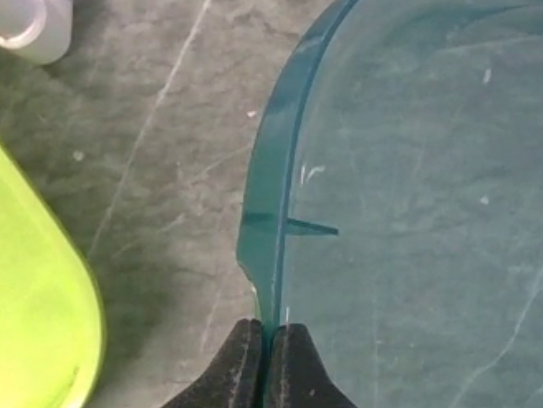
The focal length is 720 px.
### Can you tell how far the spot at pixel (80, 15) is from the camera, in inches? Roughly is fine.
16

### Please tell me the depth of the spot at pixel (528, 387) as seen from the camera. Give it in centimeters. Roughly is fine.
38

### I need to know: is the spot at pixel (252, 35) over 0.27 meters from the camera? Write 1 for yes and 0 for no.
1

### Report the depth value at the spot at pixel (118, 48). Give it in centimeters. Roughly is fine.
40

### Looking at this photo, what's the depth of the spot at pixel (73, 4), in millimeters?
408

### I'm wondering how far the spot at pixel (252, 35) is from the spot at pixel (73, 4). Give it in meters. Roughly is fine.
0.10

